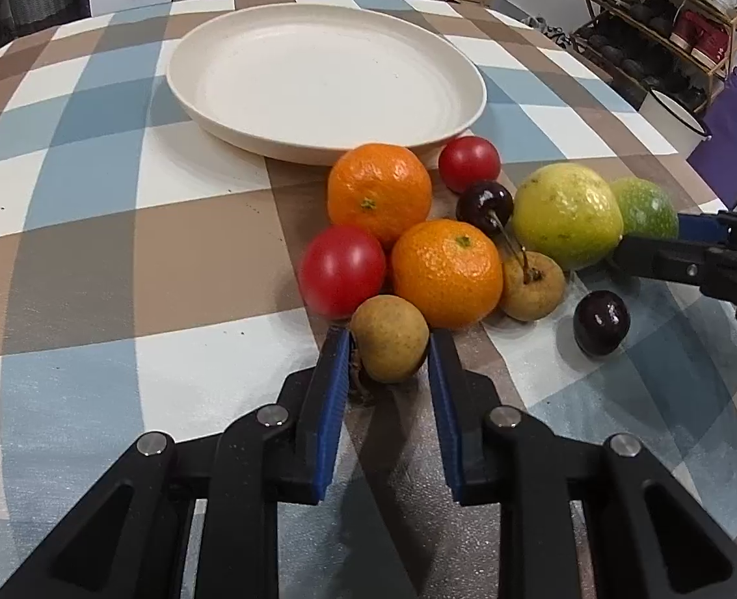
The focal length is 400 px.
depth of the point at (230, 31)
(in millimetres) Answer in JSON.
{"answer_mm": 229}
Going by depth from the camera, is the point at (562, 365) the nearer one relative to the point at (408, 423)? Answer in JSON.
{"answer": false}
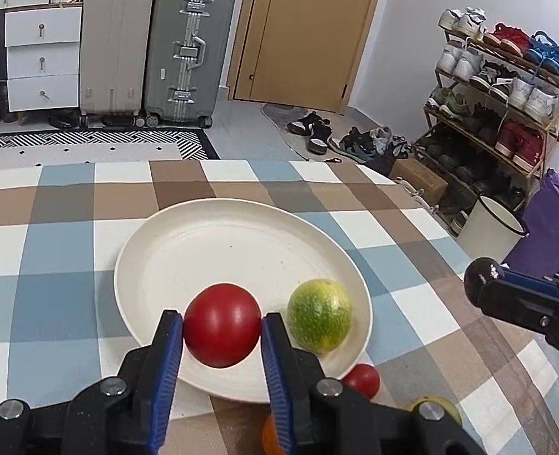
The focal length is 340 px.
depth of the point at (107, 439)
(in millimetres) Answer in JSON.
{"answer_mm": 58}
Going by depth from the camera, is the point at (304, 43) the nearer one relative to the point at (45, 73)? Answer in JSON.
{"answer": false}
